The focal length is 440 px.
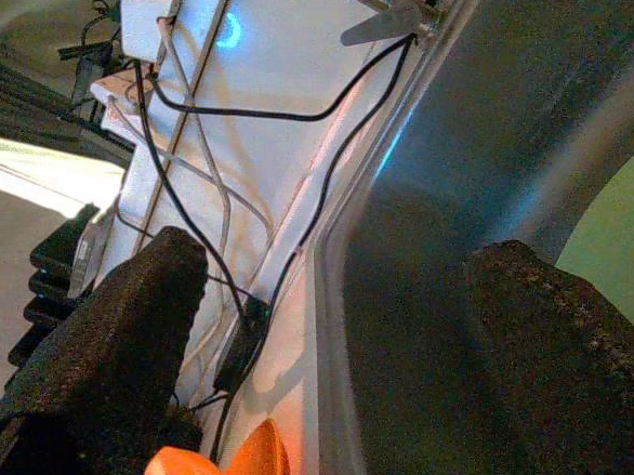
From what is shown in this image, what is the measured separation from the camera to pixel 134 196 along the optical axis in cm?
52.7

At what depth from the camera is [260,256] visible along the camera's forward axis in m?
0.60

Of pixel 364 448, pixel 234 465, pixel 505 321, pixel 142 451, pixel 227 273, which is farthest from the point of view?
pixel 227 273

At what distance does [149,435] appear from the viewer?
0.229 ft

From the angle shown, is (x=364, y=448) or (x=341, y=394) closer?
(x=364, y=448)

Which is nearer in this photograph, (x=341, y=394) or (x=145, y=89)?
(x=341, y=394)

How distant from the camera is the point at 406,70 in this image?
1.499 feet

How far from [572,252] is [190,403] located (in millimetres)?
616

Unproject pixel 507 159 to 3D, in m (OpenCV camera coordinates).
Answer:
(0.190, -0.078, 0.429)

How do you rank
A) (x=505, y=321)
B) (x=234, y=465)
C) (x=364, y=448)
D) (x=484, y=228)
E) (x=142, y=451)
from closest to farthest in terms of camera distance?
(x=142, y=451)
(x=505, y=321)
(x=364, y=448)
(x=234, y=465)
(x=484, y=228)

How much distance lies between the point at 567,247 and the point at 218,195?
38.9 cm

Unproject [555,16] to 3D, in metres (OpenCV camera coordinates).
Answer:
(0.207, -0.192, 0.370)

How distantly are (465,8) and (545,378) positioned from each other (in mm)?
388

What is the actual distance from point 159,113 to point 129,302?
46.0 cm

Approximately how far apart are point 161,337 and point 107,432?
0.060 feet

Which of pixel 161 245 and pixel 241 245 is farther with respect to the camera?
pixel 241 245

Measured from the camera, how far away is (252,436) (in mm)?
375

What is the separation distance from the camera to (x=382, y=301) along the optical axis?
403 millimetres

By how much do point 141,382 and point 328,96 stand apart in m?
0.47

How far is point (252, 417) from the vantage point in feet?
1.61

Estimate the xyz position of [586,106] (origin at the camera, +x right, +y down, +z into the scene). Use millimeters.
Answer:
(251, -122, 401)

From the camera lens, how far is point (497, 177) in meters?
0.44

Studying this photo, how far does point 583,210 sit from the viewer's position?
1.264ft
